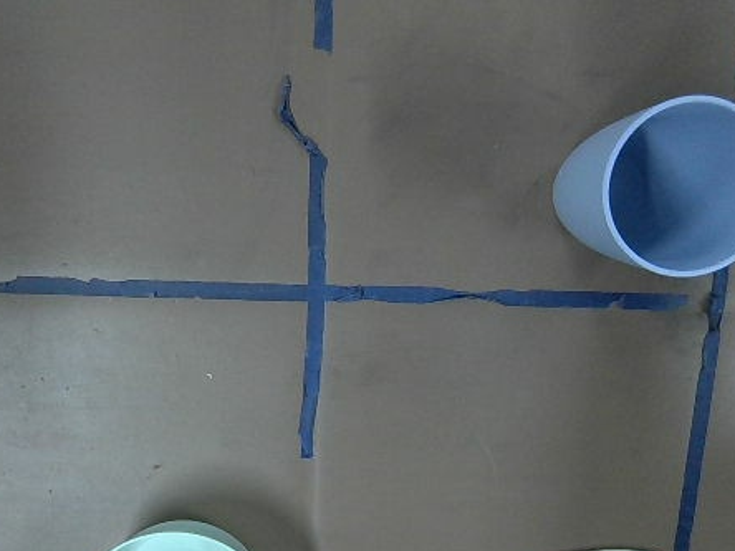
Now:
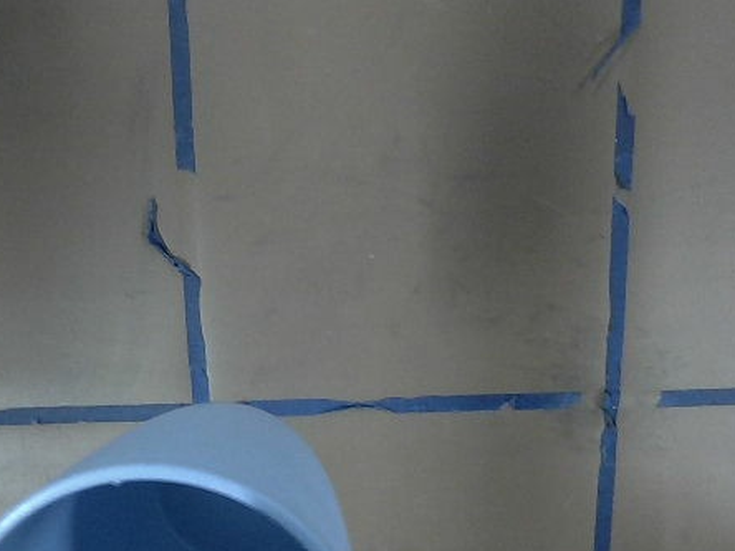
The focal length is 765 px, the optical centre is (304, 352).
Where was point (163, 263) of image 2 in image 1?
[291, 142]
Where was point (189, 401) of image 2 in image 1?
[305, 282]
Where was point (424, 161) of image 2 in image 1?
[555, 54]
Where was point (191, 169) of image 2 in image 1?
[327, 49]
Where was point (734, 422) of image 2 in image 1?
out of view
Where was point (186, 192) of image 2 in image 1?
[320, 72]
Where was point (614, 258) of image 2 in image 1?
hidden
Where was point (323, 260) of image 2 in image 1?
[449, 147]
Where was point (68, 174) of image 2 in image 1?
[207, 46]
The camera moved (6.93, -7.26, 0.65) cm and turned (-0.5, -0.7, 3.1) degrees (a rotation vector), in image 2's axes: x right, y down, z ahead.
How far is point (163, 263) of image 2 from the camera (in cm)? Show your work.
In image 1: (291, 142)
Lens distortion: small
Without the rotation = (291, 142) rotated by (0.5, 0.7, -3.1) degrees = (289, 136)
Shift in y = 136 − 263 = -127 px
Pixels from centre = 136 − 352 = -216 px
Depth = (focal length × move down − pixels from centre × move ahead) / shift = (765 × (-7.26) − (-216) × 0.65) / (-127) = (-5553.9 − (-140.4)) / (-127) = -5413.5 / (-127) = 42.6 cm
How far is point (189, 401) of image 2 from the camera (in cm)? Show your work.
In image 1: (305, 282)
Lens distortion: small
Without the rotation = (305, 282) rotated by (0.5, 0.7, -3.1) degrees = (310, 275)
Shift in y = 275 − 401 = -126 px
Pixels from centre = 275 − 352 = -77 px
Depth = (focal length × move down − pixels from centre × move ahead) / shift = (765 × (-7.26) − (-77) × 0.65) / (-126) = (-5553.9 − (-50.05)) / (-126) = -5503.85 / (-126) = 43.7 cm
